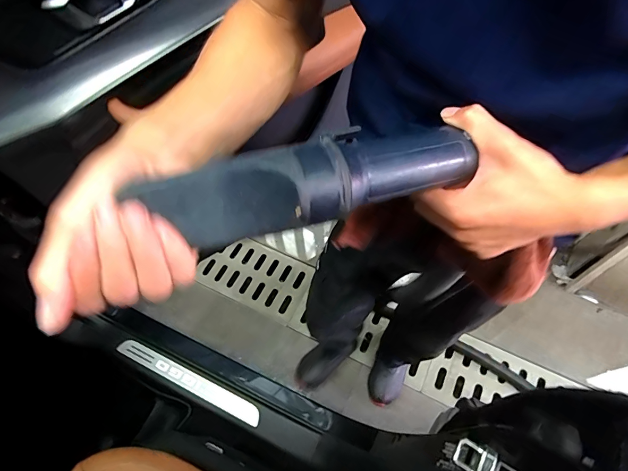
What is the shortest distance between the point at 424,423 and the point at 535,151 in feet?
3.854

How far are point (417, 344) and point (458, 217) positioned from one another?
0.625 metres

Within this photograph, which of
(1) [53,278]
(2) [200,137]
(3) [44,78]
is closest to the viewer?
(1) [53,278]

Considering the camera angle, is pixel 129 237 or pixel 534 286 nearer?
pixel 129 237

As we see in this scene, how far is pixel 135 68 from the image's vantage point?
0.612 metres

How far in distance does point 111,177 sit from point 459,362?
4.356ft

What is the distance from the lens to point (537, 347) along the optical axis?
1.306 m

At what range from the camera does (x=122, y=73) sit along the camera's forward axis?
60.8 centimetres

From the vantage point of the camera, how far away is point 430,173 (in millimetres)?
288

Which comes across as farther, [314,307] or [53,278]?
[314,307]

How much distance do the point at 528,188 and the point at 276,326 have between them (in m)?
1.210

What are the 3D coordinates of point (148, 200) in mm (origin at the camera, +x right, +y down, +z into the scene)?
(-97, -20, 219)

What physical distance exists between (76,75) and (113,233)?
511 mm

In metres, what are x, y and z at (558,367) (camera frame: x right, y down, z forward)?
(0.831, 0.448, 1.267)

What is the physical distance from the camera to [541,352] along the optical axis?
129.6cm

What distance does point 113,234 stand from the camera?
0.664ft

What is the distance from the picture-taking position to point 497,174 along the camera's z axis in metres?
0.286

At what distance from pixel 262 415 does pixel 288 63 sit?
74.7 centimetres

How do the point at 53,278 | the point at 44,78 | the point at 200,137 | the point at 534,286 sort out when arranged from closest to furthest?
the point at 53,278 → the point at 200,137 → the point at 534,286 → the point at 44,78

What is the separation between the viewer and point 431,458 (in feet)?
1.830

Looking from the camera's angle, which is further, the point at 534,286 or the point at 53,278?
the point at 534,286

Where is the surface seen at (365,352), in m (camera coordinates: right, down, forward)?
(0.182, 0.409, 1.309)

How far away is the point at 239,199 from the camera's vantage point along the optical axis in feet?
0.771
